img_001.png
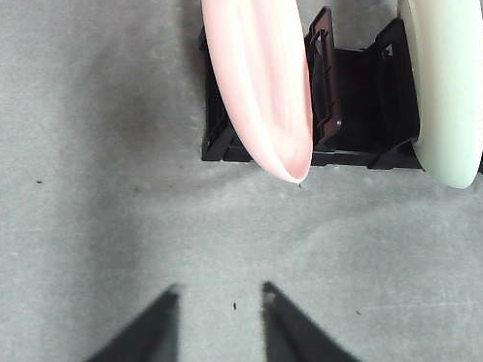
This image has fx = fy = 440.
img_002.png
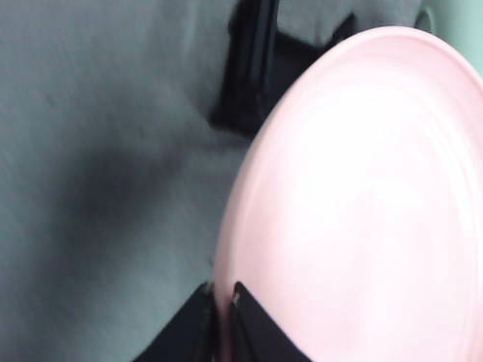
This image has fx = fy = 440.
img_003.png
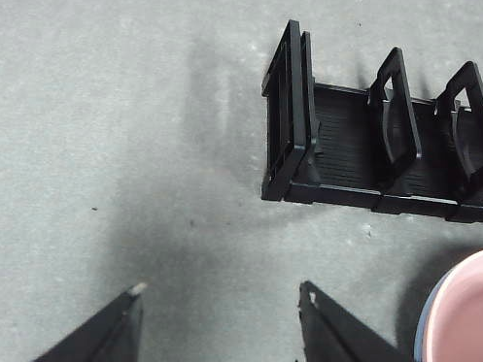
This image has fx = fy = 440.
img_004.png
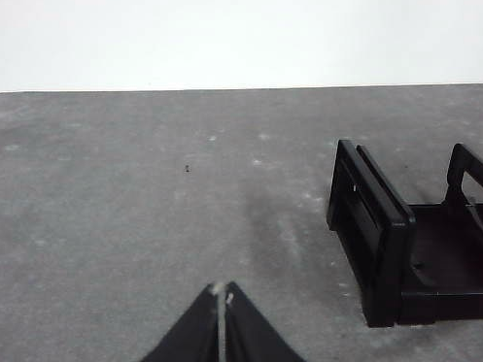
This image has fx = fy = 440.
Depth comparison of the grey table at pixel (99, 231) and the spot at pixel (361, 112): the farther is the spot at pixel (361, 112).
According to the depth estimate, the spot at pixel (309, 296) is 30.6 centimeters from the camera.
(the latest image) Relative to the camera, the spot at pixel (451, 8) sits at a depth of 69.8 centimeters.
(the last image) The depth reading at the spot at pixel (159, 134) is 55.9 centimeters.
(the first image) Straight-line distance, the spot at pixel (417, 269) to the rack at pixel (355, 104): 16.4 centimeters.
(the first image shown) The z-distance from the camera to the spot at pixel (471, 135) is 29.1 centimeters.
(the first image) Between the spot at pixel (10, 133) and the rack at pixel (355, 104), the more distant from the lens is the rack at pixel (355, 104).
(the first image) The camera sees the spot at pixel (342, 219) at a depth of 40.4 centimeters.
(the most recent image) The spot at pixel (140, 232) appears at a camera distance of 36.9 centimeters.
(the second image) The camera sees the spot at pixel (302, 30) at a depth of 47.0 centimeters.
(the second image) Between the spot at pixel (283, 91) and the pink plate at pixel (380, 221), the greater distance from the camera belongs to the spot at pixel (283, 91).
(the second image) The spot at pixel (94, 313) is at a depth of 30.0 centimeters.
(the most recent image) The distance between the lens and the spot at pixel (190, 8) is 66.6 centimeters.
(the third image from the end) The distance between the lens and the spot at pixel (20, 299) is 28.4 centimeters.
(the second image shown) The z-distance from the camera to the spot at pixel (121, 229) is 32.6 centimeters.
